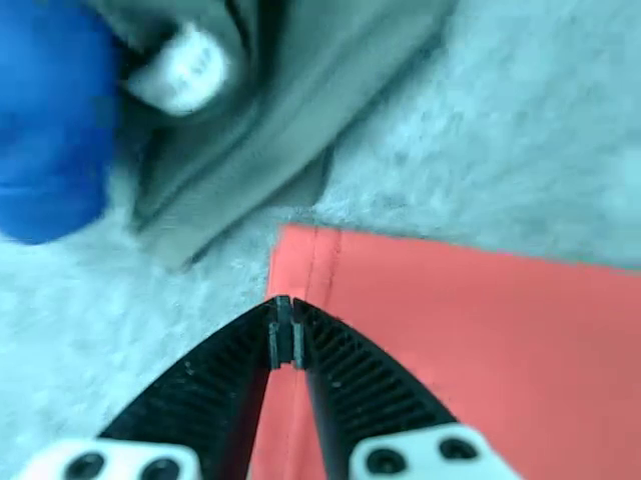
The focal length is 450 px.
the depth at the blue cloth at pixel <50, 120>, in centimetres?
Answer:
8.7
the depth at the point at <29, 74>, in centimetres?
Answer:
8.0
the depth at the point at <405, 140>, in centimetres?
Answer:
13.9
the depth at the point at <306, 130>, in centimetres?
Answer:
11.9
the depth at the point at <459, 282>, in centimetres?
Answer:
14.5
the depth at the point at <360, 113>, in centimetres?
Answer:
13.7
